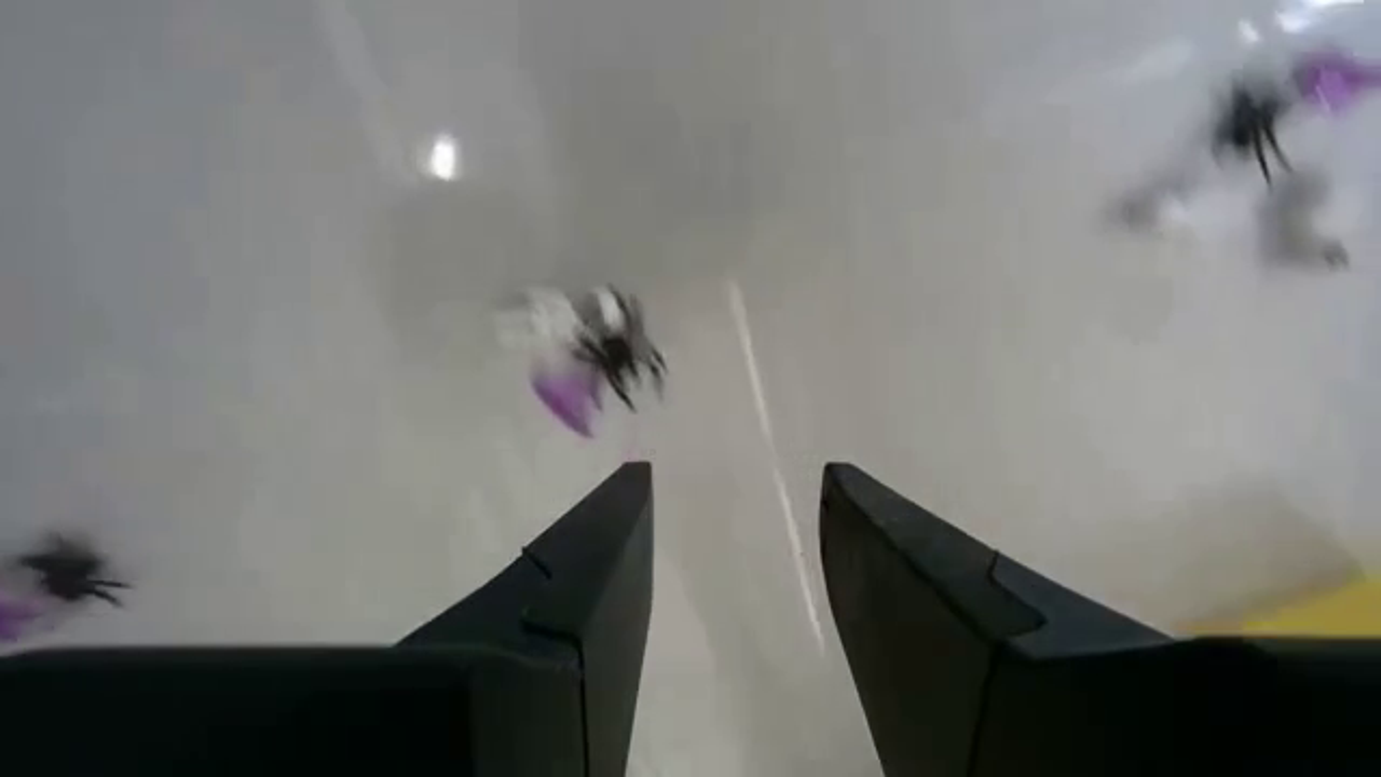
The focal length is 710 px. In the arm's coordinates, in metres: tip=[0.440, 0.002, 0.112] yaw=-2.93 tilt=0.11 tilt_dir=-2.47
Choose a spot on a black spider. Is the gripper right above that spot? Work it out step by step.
Black spider: pixel (70, 564)
Going straight down, the gripper lands at: (685, 336)
Error right in the image ≈ -0.186 m
Error up in the image ≈ -0.064 m
Image right, in the arm's axes = (cos(yaw), sin(yaw)) = (cos(-2.93), sin(-2.93)) = (-0.978, -0.210)
Image up, in the arm's axes = (-sin(yaw), cos(yaw)) = (0.210, -0.978)
Move = error right × image right + error up × image up = -0.186 × (-0.978, -0.210) + (-0.064) × (0.210, -0.978) = (0.168, 0.102) m
Goal = tip + move = (0.440, 0.002) + (0.168, 0.102) = (0.608, 0.104) m
Length of the move = √(0.168² + 0.102²) = 0.197 m
Lined up (within 0.02 m)? 0.197 ≥ 0.02, so no
